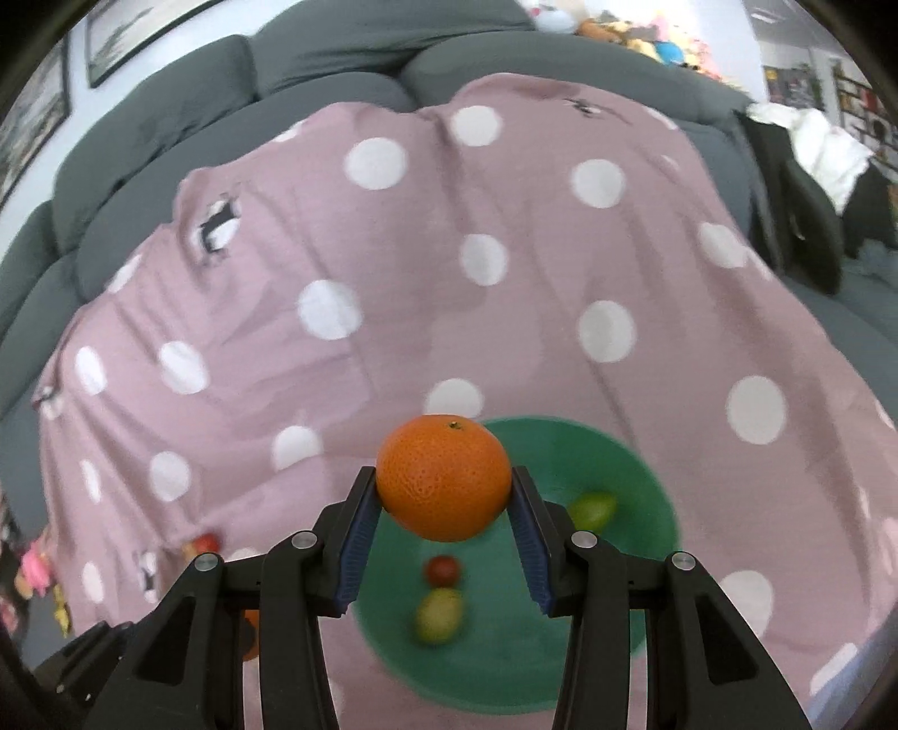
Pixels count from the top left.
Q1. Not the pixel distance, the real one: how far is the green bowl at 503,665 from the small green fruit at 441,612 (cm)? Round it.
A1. 6 centimeters or so.

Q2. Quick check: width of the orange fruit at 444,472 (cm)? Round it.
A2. It measures about 4 centimeters.

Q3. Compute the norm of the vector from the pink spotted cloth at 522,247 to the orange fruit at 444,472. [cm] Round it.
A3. It comes to 36 centimeters.

